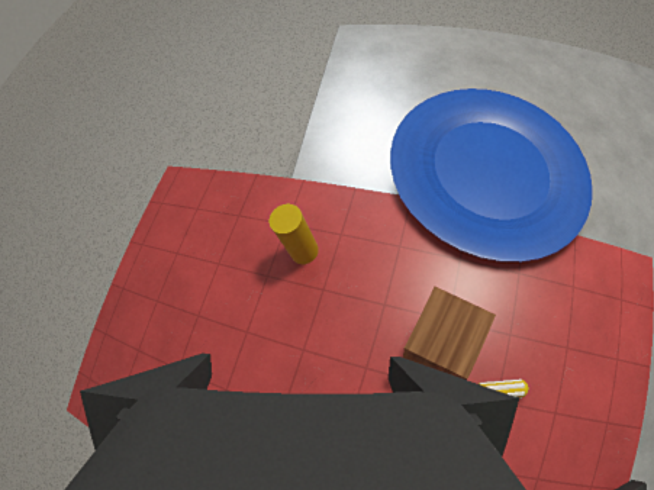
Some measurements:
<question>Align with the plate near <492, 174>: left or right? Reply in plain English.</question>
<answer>right</answer>
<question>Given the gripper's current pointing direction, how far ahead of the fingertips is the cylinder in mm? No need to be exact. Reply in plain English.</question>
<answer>156 mm or so.</answer>
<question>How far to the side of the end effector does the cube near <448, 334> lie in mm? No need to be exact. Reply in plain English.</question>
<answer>Roughly 108 mm right.</answer>
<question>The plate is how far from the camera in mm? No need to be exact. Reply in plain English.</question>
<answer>Depth: 336 mm.</answer>
